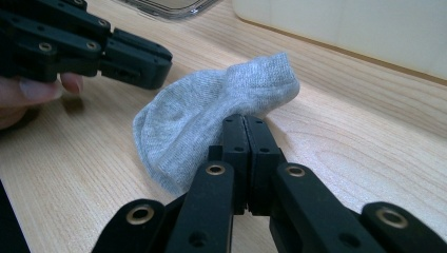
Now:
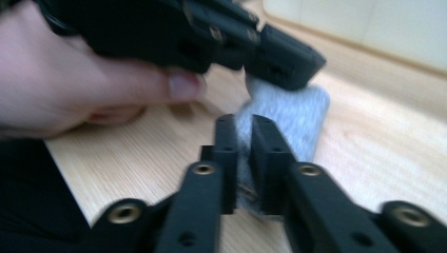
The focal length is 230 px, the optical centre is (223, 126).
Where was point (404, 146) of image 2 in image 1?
[381, 166]
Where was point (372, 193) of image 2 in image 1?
hidden
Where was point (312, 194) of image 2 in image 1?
on the gripper
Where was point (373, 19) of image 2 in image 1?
[345, 20]
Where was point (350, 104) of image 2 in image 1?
[324, 119]
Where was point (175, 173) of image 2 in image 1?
hidden
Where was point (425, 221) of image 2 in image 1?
on the gripper
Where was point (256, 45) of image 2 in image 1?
moved
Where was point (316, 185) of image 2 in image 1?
on the gripper
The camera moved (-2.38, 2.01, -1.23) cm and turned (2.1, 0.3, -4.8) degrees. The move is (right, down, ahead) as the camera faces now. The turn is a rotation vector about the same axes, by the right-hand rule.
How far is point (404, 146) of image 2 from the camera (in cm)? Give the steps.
In image 1: (381, 166)
Lens distortion: small
Without the rotation = (381, 166) rotated by (-2.1, -0.3, 4.8) degrees = (376, 188)
Shift in y = 188 - 146 = 42 px
Pixels from centre = 188 - 126 = 62 px
Depth = (focal length * move down - pixels from centre * move ahead) / shift = (230 * 2.01 - 62 * (-1.23)) / 42 = (462.3 - (-76.26)) / 42 = 538.56 / 42 = 12.8 cm
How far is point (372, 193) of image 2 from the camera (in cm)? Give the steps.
In image 1: hidden, so can't triangulate
Estimated depth ~ 11.4 cm
